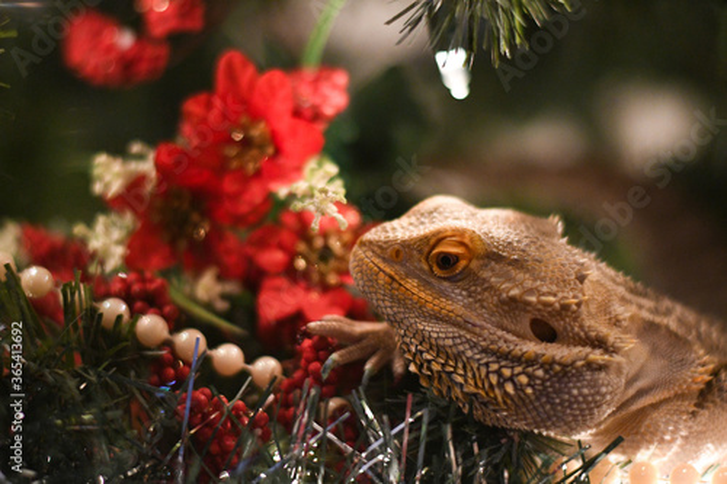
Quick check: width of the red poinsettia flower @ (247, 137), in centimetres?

4.4 cm

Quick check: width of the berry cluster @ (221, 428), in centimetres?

2.2 cm

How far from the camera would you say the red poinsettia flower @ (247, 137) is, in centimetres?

22.4 cm

